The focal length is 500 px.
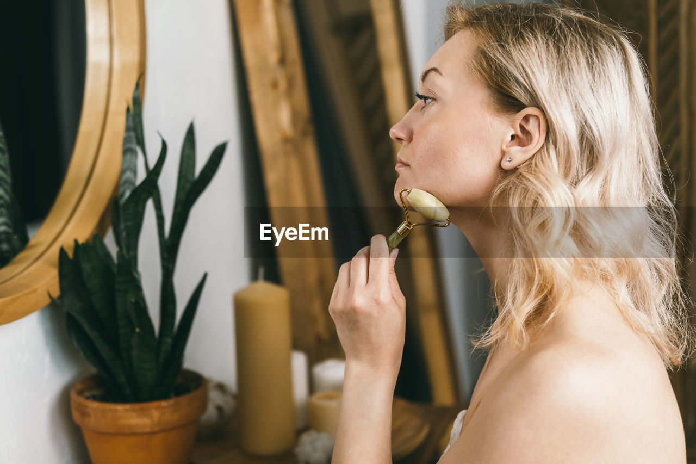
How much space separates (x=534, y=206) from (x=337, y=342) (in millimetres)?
696

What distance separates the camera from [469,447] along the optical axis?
462mm

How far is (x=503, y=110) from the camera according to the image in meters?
0.57

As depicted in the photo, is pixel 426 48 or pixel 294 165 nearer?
pixel 294 165

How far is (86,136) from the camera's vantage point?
84 cm

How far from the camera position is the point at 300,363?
40.1 inches

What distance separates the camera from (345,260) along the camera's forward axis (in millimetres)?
1165

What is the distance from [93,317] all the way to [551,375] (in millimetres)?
607

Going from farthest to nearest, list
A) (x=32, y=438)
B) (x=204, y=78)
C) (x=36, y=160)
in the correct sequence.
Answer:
(x=204, y=78) > (x=36, y=160) > (x=32, y=438)

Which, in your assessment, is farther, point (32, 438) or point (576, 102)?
point (32, 438)

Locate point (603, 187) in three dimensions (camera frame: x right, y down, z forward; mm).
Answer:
(289, -50, 568)

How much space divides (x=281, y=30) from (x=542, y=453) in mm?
933

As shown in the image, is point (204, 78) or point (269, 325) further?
point (204, 78)

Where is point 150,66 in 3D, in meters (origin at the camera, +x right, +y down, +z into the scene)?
(-0.39, -0.32, 0.98)

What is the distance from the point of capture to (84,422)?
0.70 metres

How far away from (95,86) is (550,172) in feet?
2.44

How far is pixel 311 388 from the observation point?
110cm

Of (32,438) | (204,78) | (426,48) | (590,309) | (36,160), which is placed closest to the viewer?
(590,309)

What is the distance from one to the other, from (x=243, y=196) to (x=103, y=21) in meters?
0.42

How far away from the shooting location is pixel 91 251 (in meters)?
0.70

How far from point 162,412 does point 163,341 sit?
0.10 metres

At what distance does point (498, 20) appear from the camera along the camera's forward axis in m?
0.60

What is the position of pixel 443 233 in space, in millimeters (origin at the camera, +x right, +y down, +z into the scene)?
(251, 3, 1324)
